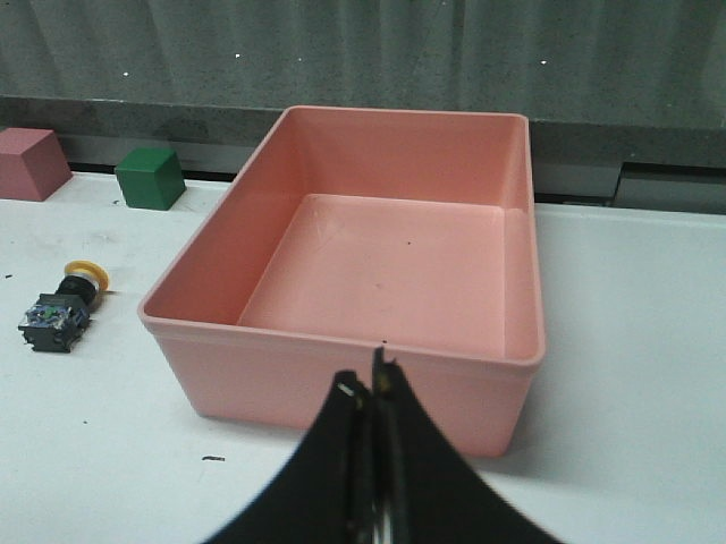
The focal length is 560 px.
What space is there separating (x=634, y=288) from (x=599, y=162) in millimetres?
143

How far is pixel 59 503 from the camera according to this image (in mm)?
354

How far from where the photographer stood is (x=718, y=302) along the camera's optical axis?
0.471 m

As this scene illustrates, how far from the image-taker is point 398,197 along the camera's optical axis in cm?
60.9

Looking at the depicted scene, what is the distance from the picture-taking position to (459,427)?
345 mm

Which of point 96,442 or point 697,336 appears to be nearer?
point 96,442

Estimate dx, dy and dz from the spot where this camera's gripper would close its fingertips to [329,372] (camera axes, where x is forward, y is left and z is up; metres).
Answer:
(0.216, 0.021, -0.036)

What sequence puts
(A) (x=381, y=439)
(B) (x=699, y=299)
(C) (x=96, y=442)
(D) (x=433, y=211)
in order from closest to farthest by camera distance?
(A) (x=381, y=439), (C) (x=96, y=442), (B) (x=699, y=299), (D) (x=433, y=211)

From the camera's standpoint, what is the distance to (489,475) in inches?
14.02

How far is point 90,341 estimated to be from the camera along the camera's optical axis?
1.537 ft

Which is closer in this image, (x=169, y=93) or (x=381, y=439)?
(x=381, y=439)

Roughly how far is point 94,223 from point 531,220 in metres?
0.456

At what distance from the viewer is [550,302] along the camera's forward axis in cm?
48.0

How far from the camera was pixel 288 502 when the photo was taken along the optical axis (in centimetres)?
7.0

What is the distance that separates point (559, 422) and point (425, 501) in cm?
35.1

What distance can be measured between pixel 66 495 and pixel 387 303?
269 millimetres

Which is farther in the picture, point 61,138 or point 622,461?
point 61,138

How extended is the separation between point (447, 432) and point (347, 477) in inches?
11.49

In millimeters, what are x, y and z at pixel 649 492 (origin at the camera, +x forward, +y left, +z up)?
(344, -177, -143)

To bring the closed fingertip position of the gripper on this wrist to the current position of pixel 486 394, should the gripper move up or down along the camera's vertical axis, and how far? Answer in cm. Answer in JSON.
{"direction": "down", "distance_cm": 4.5}

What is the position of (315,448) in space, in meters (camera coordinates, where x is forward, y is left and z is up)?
(0.083, 0.006, -0.028)

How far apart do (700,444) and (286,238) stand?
0.381m

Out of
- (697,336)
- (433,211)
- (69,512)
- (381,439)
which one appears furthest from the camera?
(433,211)

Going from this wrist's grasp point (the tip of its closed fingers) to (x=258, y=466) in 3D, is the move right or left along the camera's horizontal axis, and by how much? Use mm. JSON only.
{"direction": "left", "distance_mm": 69}

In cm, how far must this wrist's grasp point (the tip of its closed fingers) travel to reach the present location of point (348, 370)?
21.3

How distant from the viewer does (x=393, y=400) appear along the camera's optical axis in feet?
0.316

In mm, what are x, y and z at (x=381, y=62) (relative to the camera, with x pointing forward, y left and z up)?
(688, -27, 241)
